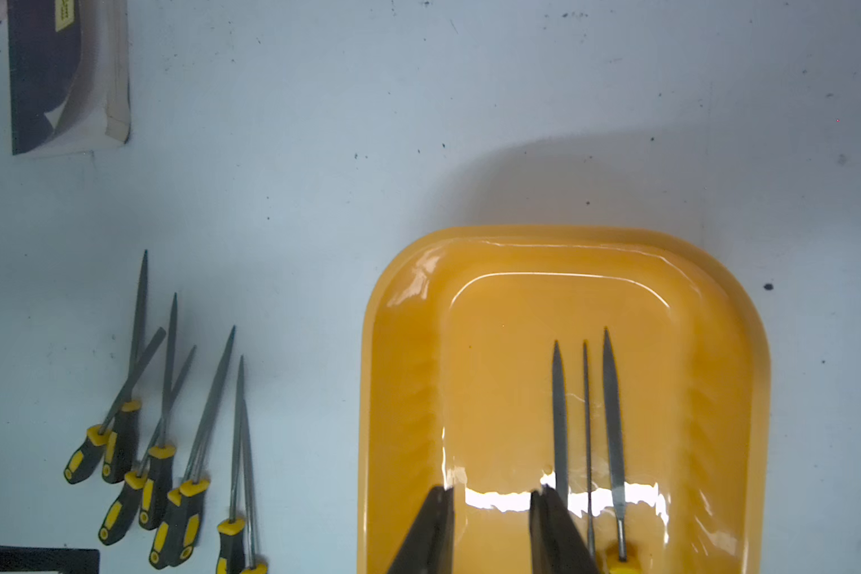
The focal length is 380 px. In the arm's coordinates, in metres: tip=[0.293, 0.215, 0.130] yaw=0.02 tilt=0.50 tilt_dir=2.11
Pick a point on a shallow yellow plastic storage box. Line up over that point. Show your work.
Shallow yellow plastic storage box: pixel (475, 301)
Spot straight below the gripper: (543, 377)
Offset right in the picture ≈ -0.040 m
Offset up in the picture ≈ 0.040 m
Picture right, in the arm's axes = (cos(yaw), sin(yaw)) = (cos(0.02), sin(0.02)) = (1.000, 0.020)
Picture up, in the arm's axes = (-sin(yaw), cos(yaw)) = (-0.020, 1.000)
Move = offset right * picture right + offset up * picture up = -0.040 * (1.000, 0.020) + 0.040 * (-0.020, 1.000) = (-0.041, 0.039) m
New position = tip + move = (0.293, 0.215) + (-0.041, 0.039) = (0.252, 0.254) m
Length of the move = sqrt((-0.041)^2 + 0.039^2) = 0.057 m
Lined up before the move (within 0.02 m)? 0.057 >= 0.02, so no
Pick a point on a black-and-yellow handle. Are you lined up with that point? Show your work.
Black-and-yellow handle: pixel (122, 445)
Spot straight below the gripper: (543, 377)
Offset right in the picture ≈ -0.326 m
Offset up in the picture ≈ -0.069 m
Picture right, in the arm's axes = (cos(yaw), sin(yaw)) = (cos(0.02), sin(0.02)) = (1.000, 0.020)
Picture up, in the arm's axes = (-sin(yaw), cos(yaw)) = (-0.020, 1.000)
Move = offset right * picture right + offset up * picture up = -0.326 * (1.000, 0.020) + (-0.069) * (-0.020, 1.000) = (-0.325, -0.076) m
New position = tip + move = (0.293, 0.215) + (-0.325, -0.076) = (-0.032, 0.139) m
Length of the move = sqrt((-0.325)^2 + (-0.076)^2) = 0.334 m
Lined up (within 0.02 m)? 0.334 >= 0.02, so no
